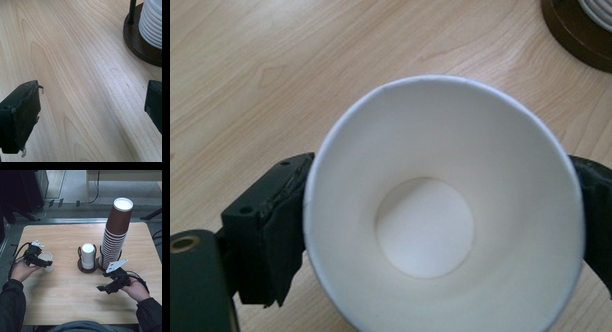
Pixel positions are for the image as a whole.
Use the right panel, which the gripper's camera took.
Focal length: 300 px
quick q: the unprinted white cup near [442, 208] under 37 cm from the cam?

Yes

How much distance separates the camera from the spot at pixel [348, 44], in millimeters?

197 mm

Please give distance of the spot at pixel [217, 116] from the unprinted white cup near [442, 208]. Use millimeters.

144 mm

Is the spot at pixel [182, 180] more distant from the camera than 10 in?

No

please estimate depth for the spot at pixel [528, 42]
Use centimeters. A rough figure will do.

20 cm

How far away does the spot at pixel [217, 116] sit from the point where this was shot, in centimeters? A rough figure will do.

18 cm

